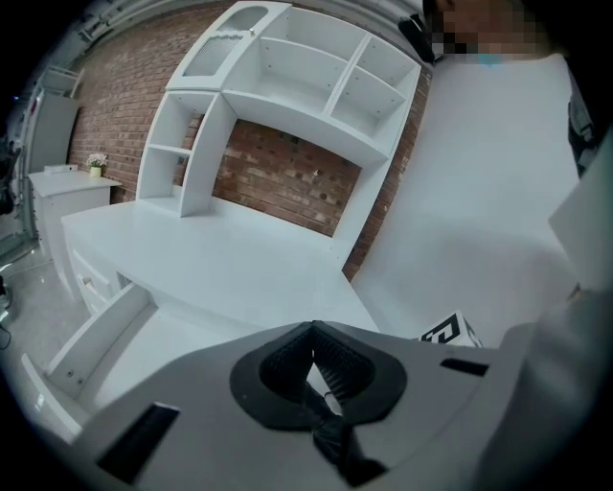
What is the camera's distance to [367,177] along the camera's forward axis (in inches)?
24.18

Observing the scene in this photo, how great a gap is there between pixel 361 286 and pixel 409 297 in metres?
0.37

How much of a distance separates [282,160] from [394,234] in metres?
0.77

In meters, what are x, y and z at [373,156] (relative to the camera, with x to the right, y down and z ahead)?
(0.271, -0.371, 0.522)

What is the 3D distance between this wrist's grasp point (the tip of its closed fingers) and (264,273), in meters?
0.30

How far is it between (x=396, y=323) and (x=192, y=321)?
819 mm

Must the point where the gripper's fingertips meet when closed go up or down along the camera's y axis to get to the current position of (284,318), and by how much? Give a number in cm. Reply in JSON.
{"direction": "down", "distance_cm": 9.5}

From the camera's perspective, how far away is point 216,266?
0.32 m

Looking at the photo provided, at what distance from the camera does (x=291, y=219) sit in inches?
32.04

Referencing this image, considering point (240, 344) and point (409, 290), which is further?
point (409, 290)

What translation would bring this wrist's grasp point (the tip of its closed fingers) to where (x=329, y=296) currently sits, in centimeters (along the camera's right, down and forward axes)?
(5.6, 9.9, 29.8)

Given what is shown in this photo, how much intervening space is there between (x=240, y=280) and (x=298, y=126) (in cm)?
61.6

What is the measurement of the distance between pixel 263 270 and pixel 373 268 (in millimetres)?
745

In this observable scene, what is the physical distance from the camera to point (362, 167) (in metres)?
0.68

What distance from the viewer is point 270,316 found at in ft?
0.85

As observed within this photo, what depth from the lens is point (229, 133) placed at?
535mm

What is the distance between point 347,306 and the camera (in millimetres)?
397

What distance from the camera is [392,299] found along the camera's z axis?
2.247ft

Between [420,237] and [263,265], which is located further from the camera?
[420,237]

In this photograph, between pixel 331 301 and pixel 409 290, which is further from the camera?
pixel 409 290

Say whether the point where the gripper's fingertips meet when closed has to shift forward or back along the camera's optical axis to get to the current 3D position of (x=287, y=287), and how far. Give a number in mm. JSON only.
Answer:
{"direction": "forward", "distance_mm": 262}

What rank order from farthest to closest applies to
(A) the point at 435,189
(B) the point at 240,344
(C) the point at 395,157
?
(C) the point at 395,157, (A) the point at 435,189, (B) the point at 240,344

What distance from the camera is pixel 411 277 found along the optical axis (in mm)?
621

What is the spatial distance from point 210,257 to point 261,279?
0.15 metres

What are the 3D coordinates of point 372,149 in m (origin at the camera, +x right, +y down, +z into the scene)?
(0.245, -0.369, 0.469)

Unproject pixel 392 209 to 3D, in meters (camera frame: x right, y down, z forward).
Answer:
(0.550, -0.234, 0.857)

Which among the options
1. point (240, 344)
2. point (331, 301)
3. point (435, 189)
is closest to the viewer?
point (240, 344)
